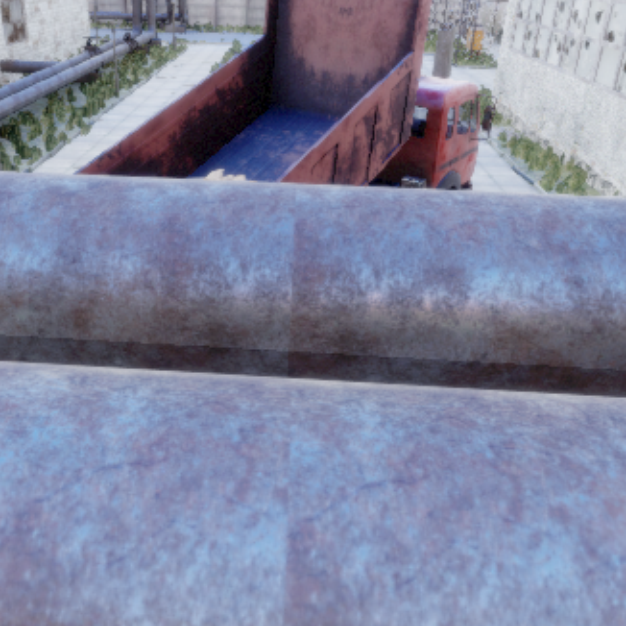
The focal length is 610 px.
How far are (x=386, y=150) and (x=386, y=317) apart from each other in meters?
8.95

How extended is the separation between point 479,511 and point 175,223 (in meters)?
1.07

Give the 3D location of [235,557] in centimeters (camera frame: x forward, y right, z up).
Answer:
(77, -10, -29)

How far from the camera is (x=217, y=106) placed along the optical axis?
10.6 meters

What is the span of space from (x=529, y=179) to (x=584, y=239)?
18696 mm

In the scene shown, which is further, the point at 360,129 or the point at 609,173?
the point at 609,173

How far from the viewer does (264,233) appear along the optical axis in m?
1.58

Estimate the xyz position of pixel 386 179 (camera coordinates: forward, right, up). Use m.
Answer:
(13.03, 1.53, 2.90)

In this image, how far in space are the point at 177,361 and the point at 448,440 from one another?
3.20 feet

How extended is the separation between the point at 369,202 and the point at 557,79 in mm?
22525

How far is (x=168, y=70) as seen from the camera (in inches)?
1332

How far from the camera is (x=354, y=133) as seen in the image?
29.2 ft

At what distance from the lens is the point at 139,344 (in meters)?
1.63

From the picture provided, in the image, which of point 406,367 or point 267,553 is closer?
point 267,553

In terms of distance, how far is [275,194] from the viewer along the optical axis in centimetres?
168

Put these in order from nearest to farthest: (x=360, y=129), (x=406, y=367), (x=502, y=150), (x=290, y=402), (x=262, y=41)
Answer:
(x=290, y=402), (x=406, y=367), (x=360, y=129), (x=262, y=41), (x=502, y=150)

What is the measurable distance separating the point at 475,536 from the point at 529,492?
0.09m

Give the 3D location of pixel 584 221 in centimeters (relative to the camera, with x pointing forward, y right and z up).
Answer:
(167, 70, 25)

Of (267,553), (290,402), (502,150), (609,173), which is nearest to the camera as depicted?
(267,553)

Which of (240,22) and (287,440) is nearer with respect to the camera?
(287,440)

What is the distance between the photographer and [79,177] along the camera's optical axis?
172cm

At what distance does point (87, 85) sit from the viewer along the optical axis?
95.3 ft

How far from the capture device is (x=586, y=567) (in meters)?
0.80
